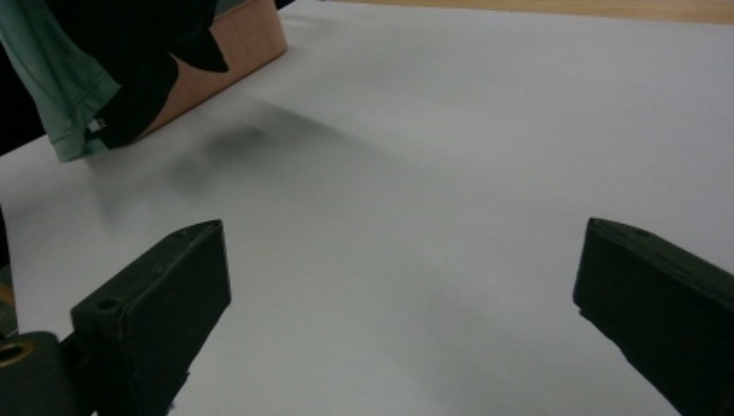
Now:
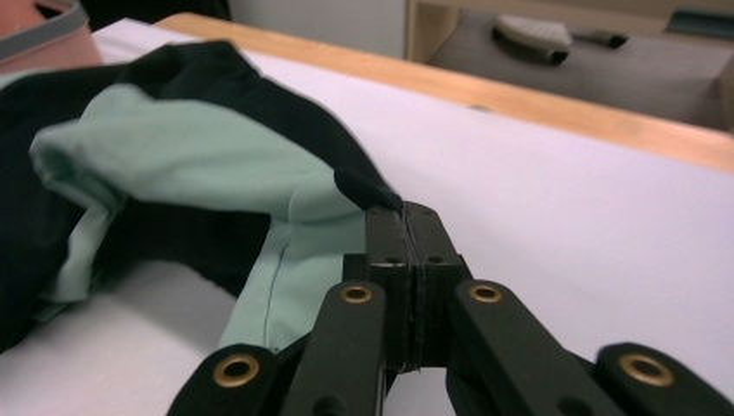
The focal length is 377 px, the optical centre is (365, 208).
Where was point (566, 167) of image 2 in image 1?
out of view
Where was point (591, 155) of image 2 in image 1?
out of view
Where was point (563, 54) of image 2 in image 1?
out of view
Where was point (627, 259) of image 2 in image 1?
out of view
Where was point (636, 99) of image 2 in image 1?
out of view
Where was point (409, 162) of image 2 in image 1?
[584, 84]
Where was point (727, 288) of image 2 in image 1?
out of view
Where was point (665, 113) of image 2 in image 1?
out of view
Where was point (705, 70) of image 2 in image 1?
out of view
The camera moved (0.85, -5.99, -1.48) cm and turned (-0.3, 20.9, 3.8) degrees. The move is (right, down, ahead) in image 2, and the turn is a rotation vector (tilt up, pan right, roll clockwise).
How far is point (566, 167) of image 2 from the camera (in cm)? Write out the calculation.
Same point in image 1: out of view, so can't triangulate
Depth by eye: about 32.1 cm
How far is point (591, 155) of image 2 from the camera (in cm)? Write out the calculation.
Same point in image 1: out of view, so can't triangulate
Depth by eye: about 33.0 cm
